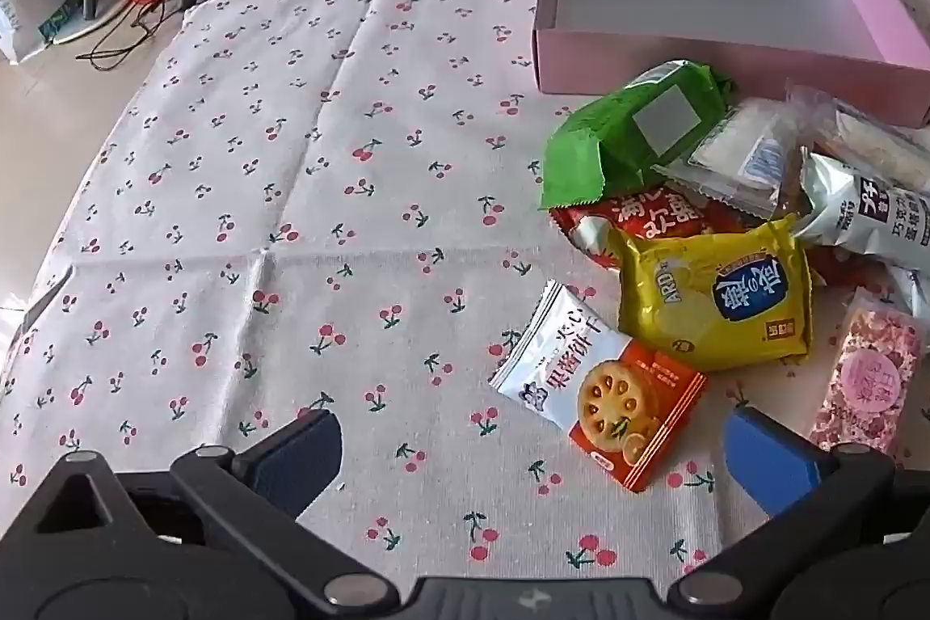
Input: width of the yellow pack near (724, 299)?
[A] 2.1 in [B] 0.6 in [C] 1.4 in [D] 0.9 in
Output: A
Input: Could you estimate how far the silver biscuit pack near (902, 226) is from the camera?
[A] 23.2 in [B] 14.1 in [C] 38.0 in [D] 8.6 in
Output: D
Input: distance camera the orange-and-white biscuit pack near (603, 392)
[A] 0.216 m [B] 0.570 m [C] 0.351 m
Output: A
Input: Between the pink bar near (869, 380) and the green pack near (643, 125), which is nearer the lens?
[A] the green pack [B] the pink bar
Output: B
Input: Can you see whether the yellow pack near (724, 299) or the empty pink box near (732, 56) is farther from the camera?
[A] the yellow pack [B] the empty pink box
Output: B
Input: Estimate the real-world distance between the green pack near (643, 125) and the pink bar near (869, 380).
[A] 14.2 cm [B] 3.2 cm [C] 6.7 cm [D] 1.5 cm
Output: A
